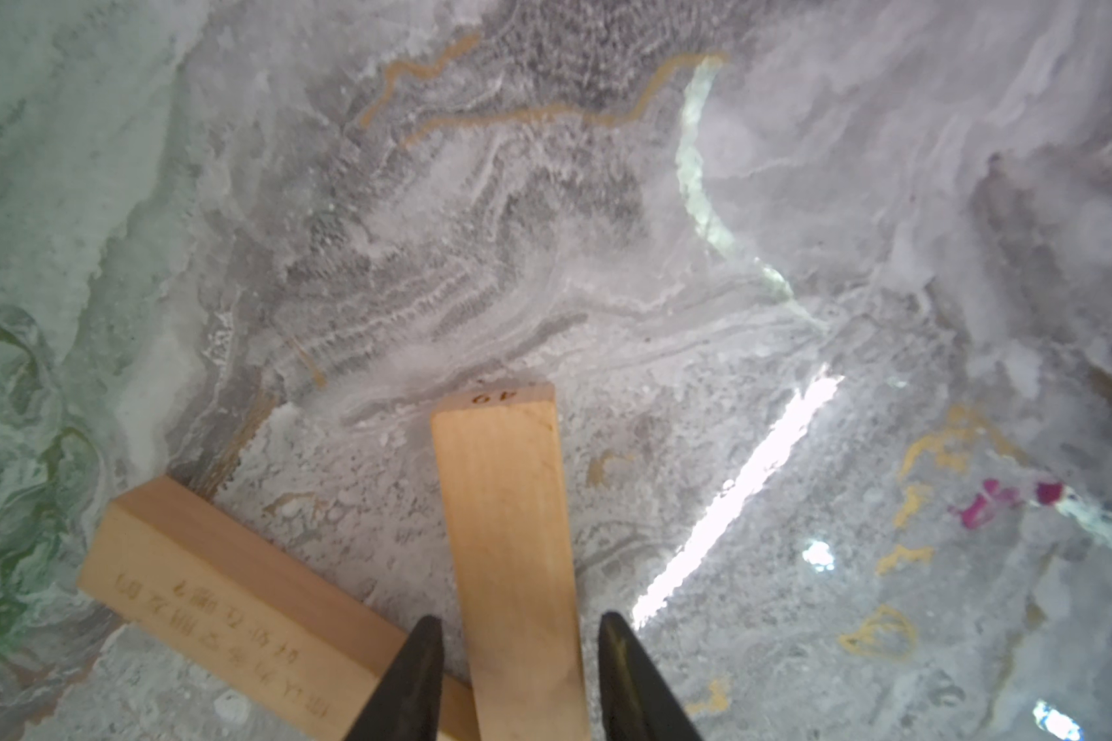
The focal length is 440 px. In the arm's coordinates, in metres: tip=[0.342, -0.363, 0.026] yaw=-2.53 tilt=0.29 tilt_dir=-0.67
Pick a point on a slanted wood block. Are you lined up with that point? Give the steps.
Slanted wood block: pixel (504, 543)
Where the gripper would land: (521, 633)
Error right in the image: about -0.003 m
Error up in the image: about 0.022 m
Image right, in the arm's axes = (cos(yaw), sin(yaw)) = (cos(-2.53), sin(-2.53)) = (-0.819, -0.574)
Image up, in the arm's axes = (-sin(yaw), cos(yaw)) = (0.574, -0.819)
Move = error right * image right + error up * image up = -0.003 * (-0.819, -0.574) + 0.022 * (0.574, -0.819) = (0.015, -0.016) m
Target = tip + move = (0.342, -0.363) + (0.015, -0.016) = (0.357, -0.379) m
Distance to move = sqrt(0.015^2 + (-0.016)^2) = 0.022 m
Lined up (within 0.02 m)? 0.022 >= 0.02, so no
